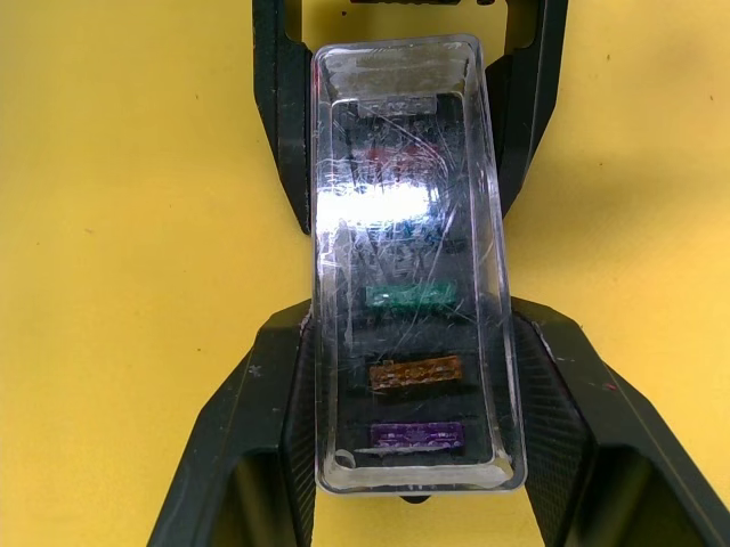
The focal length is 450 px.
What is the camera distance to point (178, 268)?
0.401 feet

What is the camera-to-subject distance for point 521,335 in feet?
0.27

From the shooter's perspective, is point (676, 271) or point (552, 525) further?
point (676, 271)

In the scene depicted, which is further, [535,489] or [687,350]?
[687,350]

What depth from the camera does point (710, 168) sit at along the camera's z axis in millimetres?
119

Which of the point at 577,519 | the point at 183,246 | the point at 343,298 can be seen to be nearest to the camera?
the point at 577,519

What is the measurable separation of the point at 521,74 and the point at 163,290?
107mm

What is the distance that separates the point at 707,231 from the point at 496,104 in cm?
6.6

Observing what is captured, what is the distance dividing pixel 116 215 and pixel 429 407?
0.333 feet

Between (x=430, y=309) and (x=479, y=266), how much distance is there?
0.043 ft

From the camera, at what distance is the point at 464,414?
8.2cm

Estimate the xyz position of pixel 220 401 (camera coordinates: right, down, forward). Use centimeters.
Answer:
(-2.1, 2.0, 6.6)

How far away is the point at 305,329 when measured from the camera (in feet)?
0.27

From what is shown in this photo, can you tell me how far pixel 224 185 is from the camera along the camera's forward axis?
124mm

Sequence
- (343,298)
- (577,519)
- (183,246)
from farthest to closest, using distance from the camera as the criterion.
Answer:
(183,246), (343,298), (577,519)

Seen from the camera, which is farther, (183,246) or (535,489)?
(183,246)

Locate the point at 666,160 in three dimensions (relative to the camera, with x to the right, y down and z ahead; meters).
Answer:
(0.082, -0.030, 0.120)

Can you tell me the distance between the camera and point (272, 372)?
0.07 meters

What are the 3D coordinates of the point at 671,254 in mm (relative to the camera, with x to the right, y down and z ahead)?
(80, -4, 116)

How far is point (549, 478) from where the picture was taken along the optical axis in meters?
0.07

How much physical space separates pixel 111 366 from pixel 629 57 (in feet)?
0.55

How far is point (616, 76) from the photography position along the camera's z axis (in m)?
0.12

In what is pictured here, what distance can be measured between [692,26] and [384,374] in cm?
13.4
